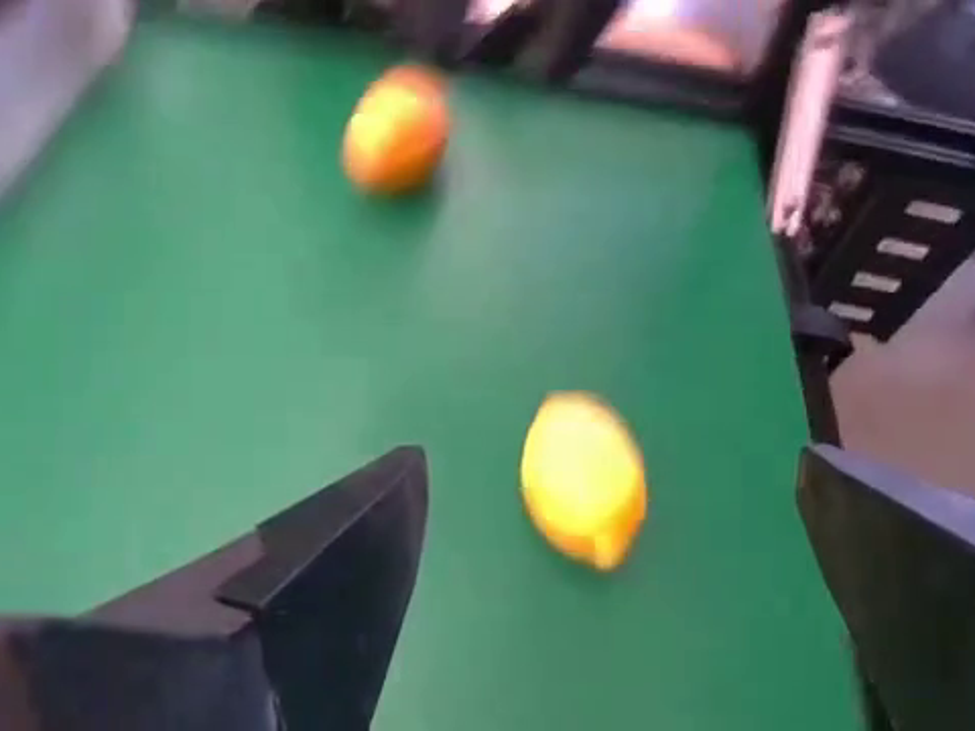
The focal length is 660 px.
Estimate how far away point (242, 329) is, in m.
0.315
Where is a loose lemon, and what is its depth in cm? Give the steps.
Position in the image: (581, 482)
Edges: (521, 481), (644, 481)
Apparent size = 644 − 521 = 123 px
Physical size ≈ 5.2 cm
Depth = focal length × physical size / apparent size = 660 × 5.2 / 123 = 27.9 cm
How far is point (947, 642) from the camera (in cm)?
7.2
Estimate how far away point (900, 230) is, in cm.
53.4
